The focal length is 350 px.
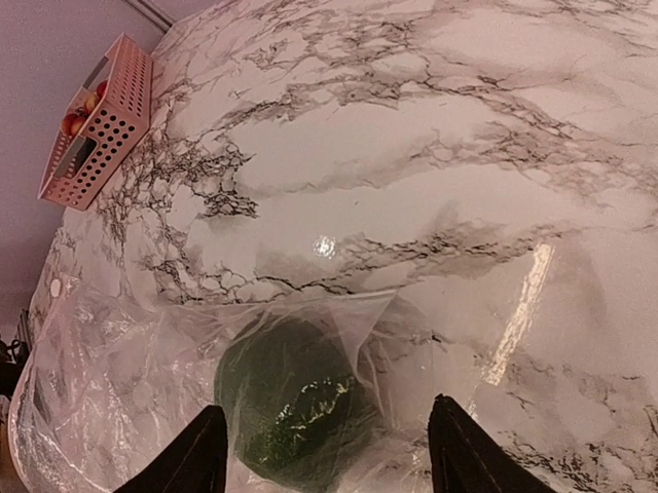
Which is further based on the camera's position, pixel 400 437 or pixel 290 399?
pixel 400 437

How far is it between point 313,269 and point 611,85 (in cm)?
20.8

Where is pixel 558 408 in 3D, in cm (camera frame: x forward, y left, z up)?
(11.5, -10.0, -6.9)

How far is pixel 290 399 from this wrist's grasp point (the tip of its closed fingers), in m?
0.03

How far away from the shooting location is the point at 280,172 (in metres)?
0.25

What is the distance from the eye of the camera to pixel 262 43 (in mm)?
342

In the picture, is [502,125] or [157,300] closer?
[502,125]

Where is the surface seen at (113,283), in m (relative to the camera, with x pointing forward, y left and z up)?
(0.342, 0.226, -0.044)

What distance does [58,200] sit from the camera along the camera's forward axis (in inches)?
17.14

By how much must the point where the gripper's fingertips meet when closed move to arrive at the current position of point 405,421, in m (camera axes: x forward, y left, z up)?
(0.055, -0.039, -0.031)

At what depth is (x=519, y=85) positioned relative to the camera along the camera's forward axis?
170 millimetres

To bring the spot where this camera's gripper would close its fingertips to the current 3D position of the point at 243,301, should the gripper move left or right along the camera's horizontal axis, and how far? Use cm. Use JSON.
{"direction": "left", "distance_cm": 5.2}

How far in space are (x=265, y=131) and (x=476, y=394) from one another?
23.9 cm

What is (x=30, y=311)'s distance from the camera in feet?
1.80

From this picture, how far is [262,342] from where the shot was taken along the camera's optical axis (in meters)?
0.14

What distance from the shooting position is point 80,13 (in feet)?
1.70

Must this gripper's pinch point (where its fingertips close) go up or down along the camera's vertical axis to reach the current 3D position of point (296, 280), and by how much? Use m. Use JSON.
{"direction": "up", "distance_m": 0.030}

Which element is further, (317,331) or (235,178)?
(235,178)

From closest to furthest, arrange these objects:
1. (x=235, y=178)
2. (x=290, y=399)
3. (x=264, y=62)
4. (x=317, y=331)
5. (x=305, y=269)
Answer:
(x=290, y=399)
(x=317, y=331)
(x=305, y=269)
(x=235, y=178)
(x=264, y=62)

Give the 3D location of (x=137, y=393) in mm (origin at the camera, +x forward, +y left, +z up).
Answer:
(262, 159, -130)

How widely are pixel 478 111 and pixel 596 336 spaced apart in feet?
0.44

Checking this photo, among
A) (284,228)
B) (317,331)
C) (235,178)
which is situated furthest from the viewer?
(235,178)

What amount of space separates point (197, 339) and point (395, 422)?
153mm

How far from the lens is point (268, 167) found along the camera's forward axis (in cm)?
25.8

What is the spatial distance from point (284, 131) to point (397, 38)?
0.12 meters

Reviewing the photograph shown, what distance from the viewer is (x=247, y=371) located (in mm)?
134

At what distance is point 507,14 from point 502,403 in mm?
242
